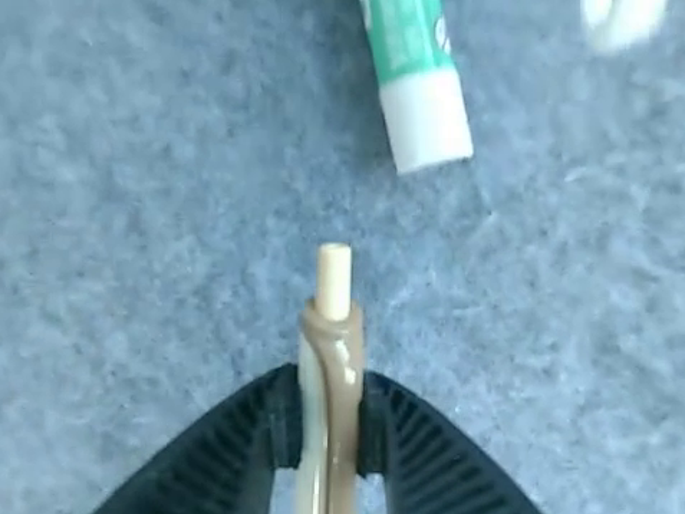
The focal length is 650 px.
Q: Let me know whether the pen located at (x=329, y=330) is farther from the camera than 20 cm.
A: no
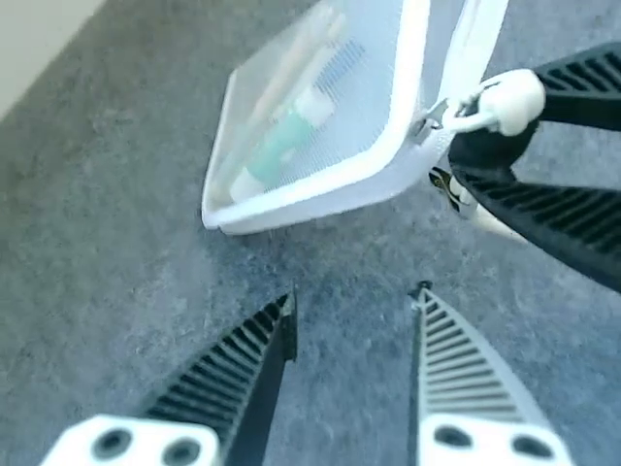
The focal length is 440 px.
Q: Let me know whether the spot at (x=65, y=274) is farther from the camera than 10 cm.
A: yes
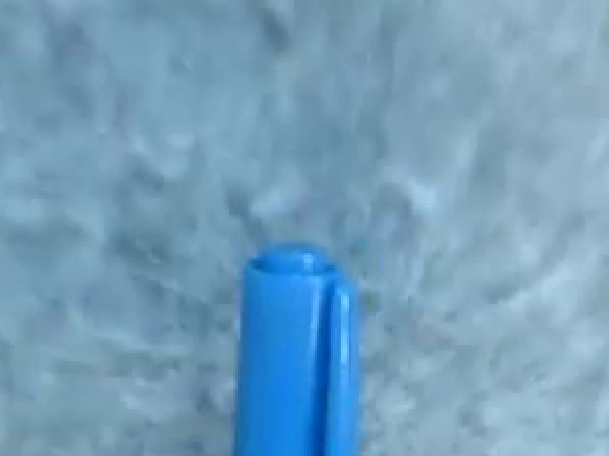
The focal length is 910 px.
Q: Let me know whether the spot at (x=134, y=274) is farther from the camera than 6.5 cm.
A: yes
